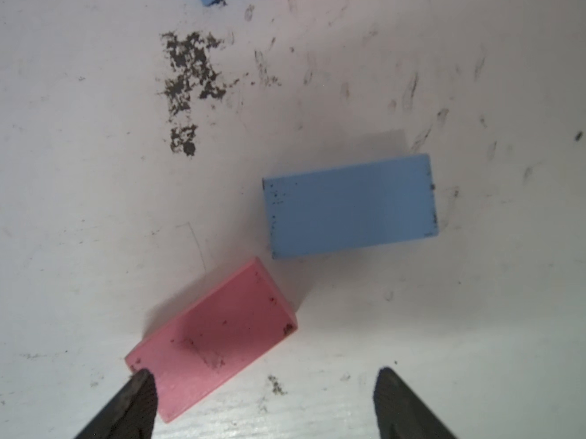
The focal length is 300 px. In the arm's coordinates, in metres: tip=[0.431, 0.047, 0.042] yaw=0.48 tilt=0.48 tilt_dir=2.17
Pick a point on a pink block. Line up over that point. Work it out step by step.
Pink block: at (230, 327)
Going straight down, the gripper lands at: (271, 345)
Gap right in the image ≈ -0.014 m
Gap up in the image ≈ 0.012 m
Image right, in the arm's axes = (cos(yaw), sin(yaw)) = (cos(0.48), sin(0.48)) = (0.887, 0.462)
Image up, in the arm's axes = (-sin(yaw), cos(yaw)) = (-0.462, 0.887)
Move = gap right · image right + gap up · image up = -0.014 · (0.887, 0.462) + 0.012 · (-0.462, 0.887) = (-0.018, 0.004) m
Target = tip + move = (0.431, 0.047) + (-0.018, 0.004) = (0.413, 0.051) m
Distance to move = √((-0.018)² + 0.004²) = 0.018 m
Lined up before the move (within 0.02 m)? 0.018 < 0.02, so yes
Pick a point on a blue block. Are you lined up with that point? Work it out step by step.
Blue block: at (361, 205)
Going straight down, the gripper lands at: (271, 345)
Gap right in the image ≈ 0.033 m
Gap up in the image ≈ 0.054 m
Image right, in the arm's axes = (cos(yaw), sin(yaw)) = (cos(0.48), sin(0.48)) = (0.887, 0.462)
Image up, in the arm's axes = (-sin(yaw), cos(yaw)) = (-0.462, 0.887)
Move = gap right · image right + gap up · image up = 0.033 · (0.887, 0.462) + 0.054 · (-0.462, 0.887) = (0.004, 0.063) m
Target = tip + move = (0.431, 0.047) + (0.004, 0.063) = (0.435, 0.110) m
Distance to move = √(0.004² + 0.063²) = 0.063 m
Lined up (within 0.02 m)? 0.063 ≥ 0.02, so no
